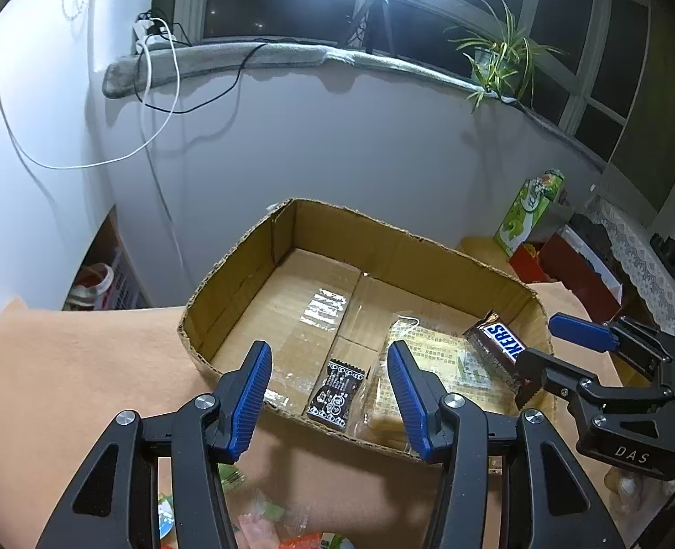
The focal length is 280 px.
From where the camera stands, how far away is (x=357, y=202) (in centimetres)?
64.0

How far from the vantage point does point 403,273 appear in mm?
260

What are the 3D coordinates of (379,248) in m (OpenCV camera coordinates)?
(0.038, -0.024, 0.252)

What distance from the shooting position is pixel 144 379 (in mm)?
165

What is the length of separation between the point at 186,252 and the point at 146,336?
51.5 cm

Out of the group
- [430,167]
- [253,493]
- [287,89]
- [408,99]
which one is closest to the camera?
[253,493]

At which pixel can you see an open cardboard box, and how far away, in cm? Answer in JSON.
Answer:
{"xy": [244, 264], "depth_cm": 20.6}

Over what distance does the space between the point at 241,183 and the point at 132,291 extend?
1.478 feet

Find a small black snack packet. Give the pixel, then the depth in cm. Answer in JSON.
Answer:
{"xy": [337, 394], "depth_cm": 18.3}

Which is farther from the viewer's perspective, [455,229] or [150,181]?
[455,229]

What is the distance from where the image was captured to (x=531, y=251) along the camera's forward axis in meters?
0.69

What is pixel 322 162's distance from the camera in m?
0.55

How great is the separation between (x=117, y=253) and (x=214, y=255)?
270 mm

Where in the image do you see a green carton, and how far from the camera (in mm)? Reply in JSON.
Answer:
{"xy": [529, 209], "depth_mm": 680}

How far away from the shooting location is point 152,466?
0.05m

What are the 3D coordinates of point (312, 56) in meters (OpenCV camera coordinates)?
(-0.040, -0.377, 0.378)

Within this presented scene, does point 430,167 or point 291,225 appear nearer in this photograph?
point 291,225

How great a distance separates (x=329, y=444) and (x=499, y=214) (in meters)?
0.85

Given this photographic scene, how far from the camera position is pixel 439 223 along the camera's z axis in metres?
0.74

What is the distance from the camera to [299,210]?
0.825 feet
